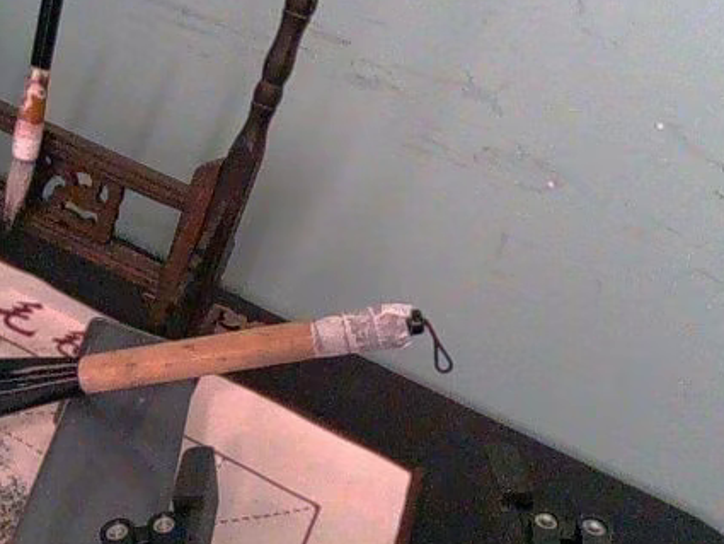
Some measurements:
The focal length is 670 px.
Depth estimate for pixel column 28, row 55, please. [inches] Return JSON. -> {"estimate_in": 17}
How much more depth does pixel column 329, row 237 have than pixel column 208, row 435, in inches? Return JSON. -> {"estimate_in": 4}
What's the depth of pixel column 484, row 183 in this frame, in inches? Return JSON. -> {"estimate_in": 16}
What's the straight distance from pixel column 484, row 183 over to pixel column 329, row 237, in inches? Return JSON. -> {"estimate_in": 4}
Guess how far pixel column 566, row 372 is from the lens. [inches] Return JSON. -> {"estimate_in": 17}
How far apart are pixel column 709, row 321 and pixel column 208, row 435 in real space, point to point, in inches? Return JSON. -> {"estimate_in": 11}
